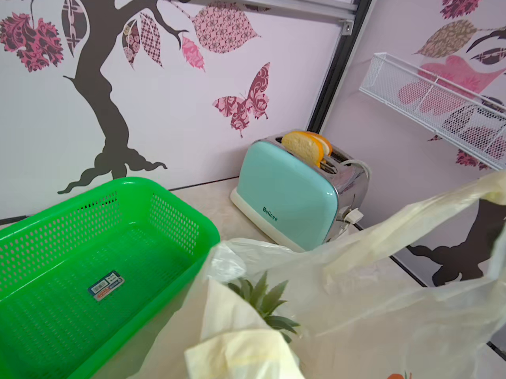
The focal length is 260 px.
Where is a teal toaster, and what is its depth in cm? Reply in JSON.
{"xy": [298, 200], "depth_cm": 54.5}
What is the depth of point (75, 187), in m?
0.61
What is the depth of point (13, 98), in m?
0.46
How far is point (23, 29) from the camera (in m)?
0.41
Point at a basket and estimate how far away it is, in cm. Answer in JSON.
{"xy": [30, 305], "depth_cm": 42.2}
